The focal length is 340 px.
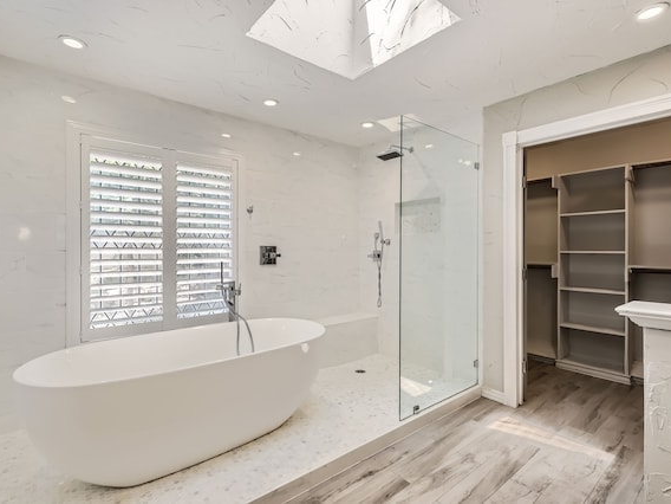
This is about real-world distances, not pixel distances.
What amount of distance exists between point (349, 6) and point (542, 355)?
153 inches

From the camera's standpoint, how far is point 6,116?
84.0 inches

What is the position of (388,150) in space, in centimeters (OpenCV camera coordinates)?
(56, -109, 371)

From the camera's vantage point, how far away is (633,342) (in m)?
3.29

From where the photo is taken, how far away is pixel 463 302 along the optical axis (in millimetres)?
3003

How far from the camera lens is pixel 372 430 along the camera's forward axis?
2.27 m

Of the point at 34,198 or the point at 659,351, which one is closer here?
the point at 659,351

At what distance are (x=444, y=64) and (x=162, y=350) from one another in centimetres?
278

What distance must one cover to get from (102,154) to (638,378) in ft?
16.0

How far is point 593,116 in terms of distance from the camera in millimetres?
2321

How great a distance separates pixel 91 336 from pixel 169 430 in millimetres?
1173

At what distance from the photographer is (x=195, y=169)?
9.46ft

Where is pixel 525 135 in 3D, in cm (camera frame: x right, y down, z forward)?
(146, -90, 266)

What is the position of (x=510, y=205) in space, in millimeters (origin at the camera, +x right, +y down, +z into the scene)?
(1394, -372, 2755)

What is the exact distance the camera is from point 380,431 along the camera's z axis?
2.25 meters

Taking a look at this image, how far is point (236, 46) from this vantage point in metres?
2.01

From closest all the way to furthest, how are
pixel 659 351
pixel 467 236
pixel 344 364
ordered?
pixel 659 351
pixel 467 236
pixel 344 364

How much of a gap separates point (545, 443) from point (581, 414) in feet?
2.06

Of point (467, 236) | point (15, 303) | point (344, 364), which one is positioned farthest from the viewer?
point (344, 364)

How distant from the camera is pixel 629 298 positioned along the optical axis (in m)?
3.22

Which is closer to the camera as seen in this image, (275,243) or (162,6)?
(162,6)

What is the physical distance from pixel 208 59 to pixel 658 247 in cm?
405

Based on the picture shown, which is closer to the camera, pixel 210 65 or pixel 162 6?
pixel 162 6
